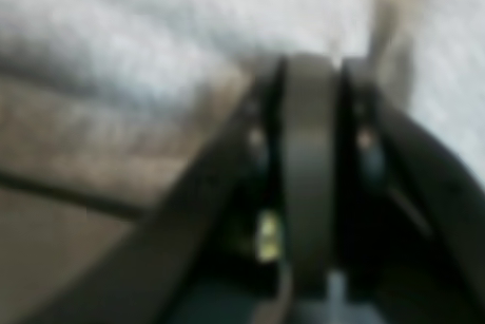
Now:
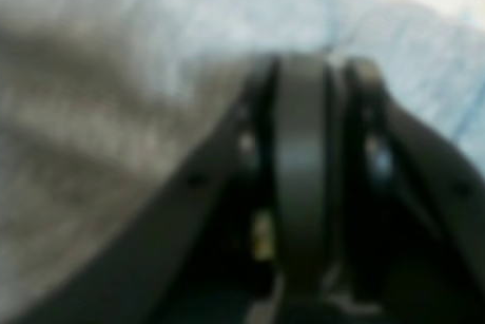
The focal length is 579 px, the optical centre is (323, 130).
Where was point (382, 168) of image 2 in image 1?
on the gripper
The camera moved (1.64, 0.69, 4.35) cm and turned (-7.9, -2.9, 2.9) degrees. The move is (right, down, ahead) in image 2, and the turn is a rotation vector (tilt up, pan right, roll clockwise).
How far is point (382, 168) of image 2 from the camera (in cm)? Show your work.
In image 1: it moves with the camera, so can't triangulate
Depth ≈ 9.0 cm
